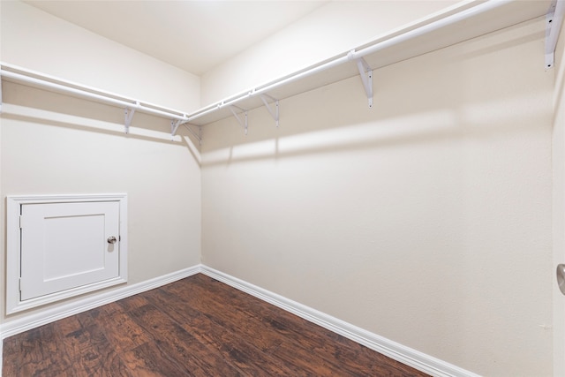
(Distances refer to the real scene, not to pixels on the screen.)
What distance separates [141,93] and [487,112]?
2.75 metres

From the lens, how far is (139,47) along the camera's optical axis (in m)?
2.12

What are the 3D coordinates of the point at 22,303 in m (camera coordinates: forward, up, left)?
(1.59, -0.83, 1.89)

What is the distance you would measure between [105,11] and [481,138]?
2.67 meters

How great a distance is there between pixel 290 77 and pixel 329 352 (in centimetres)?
185

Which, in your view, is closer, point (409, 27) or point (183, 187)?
point (409, 27)

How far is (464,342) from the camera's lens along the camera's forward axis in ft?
3.75

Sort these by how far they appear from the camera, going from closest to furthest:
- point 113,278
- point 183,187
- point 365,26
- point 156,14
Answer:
point 365,26, point 156,14, point 113,278, point 183,187

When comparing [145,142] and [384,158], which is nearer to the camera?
[384,158]

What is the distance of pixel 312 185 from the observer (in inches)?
67.5

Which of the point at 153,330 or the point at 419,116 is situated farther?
the point at 153,330

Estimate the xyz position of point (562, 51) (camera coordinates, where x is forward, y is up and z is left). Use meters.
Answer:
(0.84, 0.52, -1.07)

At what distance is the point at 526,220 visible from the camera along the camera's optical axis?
101 centimetres

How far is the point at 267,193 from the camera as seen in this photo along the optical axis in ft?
6.64

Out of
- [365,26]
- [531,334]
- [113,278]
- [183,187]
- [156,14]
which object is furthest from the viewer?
[183,187]

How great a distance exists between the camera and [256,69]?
207 centimetres

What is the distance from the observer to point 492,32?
42.5 inches

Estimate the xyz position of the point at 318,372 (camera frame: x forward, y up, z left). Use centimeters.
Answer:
(125, -104, -20)

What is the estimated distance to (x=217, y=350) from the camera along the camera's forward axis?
1.41 meters

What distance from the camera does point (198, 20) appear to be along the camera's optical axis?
1777 mm

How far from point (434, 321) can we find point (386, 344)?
0.34 m

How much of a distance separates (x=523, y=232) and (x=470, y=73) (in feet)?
2.69

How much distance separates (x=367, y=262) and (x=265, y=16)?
2.00 meters
